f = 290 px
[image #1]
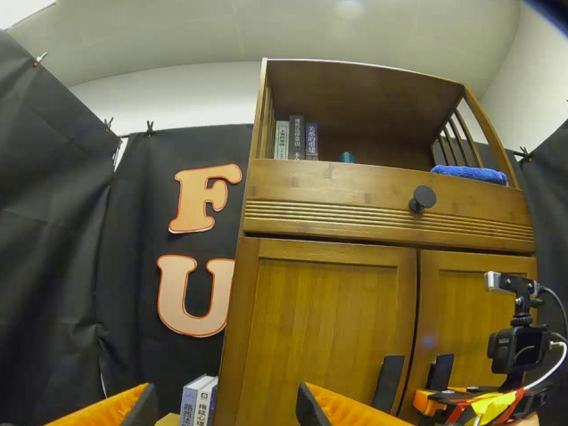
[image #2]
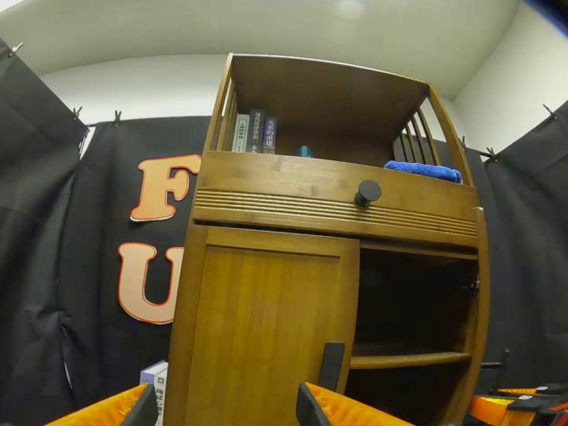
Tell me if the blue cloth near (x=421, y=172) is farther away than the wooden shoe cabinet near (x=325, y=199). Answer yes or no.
yes
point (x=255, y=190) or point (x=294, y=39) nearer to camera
point (x=255, y=190)
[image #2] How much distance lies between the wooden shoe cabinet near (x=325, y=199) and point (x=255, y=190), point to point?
4.7 in
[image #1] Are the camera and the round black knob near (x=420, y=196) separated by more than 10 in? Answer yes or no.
yes
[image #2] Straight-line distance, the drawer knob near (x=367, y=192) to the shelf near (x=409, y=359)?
13.2 in
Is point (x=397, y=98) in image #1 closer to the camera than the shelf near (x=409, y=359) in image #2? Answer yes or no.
no
